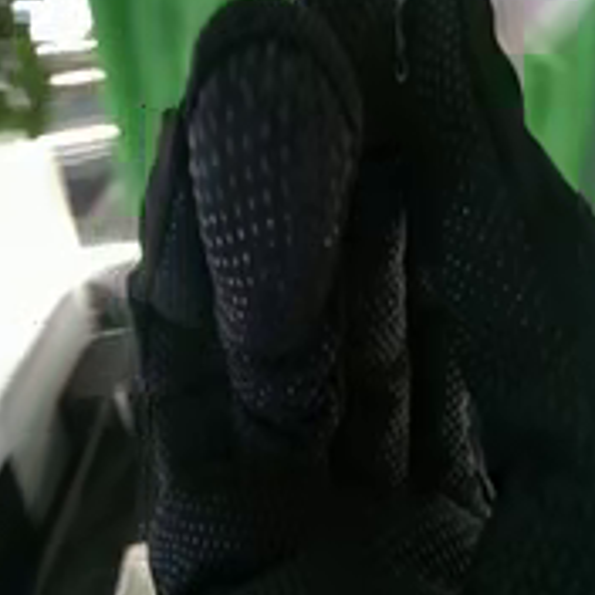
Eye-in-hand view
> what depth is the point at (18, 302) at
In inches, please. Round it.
The point at (18, 302) sits about 113 inches away.
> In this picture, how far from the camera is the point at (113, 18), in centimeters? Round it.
Looks like 112 centimeters.
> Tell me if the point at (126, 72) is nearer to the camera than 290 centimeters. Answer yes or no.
yes
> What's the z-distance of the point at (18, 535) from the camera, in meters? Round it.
Estimated at 2.80 meters.
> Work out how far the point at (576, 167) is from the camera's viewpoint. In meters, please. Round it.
It's roughly 1.23 meters from the lens.
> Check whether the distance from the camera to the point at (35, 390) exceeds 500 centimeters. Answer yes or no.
no
